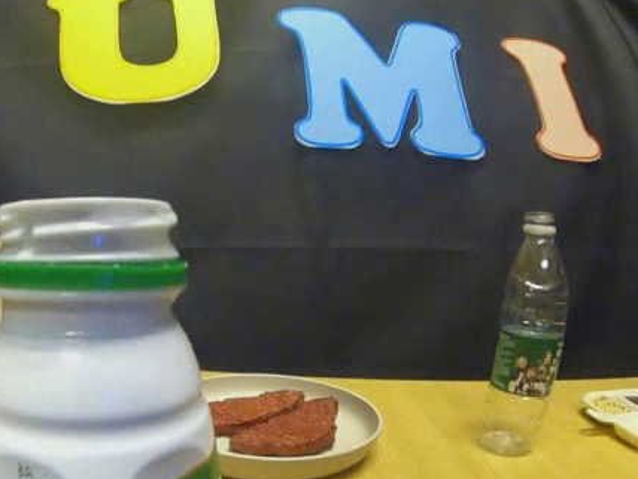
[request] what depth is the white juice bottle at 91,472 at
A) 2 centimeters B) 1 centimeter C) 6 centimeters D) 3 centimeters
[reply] C
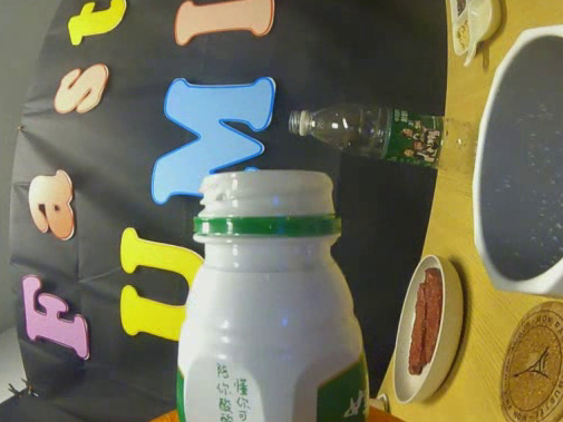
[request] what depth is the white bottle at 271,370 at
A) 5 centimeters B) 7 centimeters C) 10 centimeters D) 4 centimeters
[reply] B
